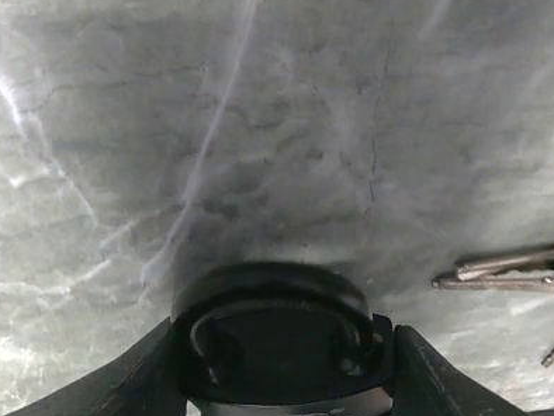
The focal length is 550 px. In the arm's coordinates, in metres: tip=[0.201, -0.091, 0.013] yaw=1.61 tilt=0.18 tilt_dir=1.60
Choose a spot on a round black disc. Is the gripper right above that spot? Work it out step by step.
Round black disc: pixel (280, 370)
Spot straight below the gripper: (298, 333)
Gap right in the picture ≈ -0.006 m
Gap up in the picture ≈ 0.003 m
Picture right, in the arm's axes = (cos(yaw), sin(yaw)) = (cos(1.61), sin(1.61)) = (-0.039, 0.999)
Picture up, in the arm's axes = (-sin(yaw), cos(yaw)) = (-0.999, -0.039)
Move = gap right · picture right + gap up · picture up = -0.006 · (-0.039, 0.999) + 0.003 · (-0.999, -0.039) = (-0.003, -0.006) m
Target = tip + move = (0.201, -0.091) + (-0.003, -0.006) = (0.198, -0.097) m
Length of the move = √((-0.003)² + (-0.006)²) = 0.007 m
Lined up (within 0.02 m)? 0.007 < 0.02, so yes
